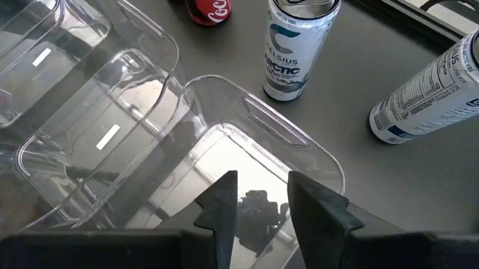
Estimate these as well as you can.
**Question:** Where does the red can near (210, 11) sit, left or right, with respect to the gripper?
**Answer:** Left

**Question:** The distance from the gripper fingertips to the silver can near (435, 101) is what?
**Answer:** 18.1 cm

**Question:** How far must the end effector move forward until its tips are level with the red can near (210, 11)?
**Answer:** 27.2 cm

